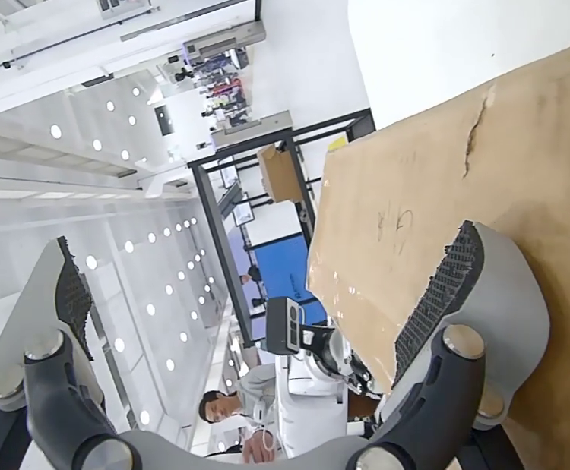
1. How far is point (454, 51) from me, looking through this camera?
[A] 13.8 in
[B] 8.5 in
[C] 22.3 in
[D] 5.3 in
A
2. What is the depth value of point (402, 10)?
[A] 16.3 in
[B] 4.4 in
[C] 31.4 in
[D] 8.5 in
A
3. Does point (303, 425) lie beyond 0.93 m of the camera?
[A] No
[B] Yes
A
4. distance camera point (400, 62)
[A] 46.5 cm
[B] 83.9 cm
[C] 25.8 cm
A
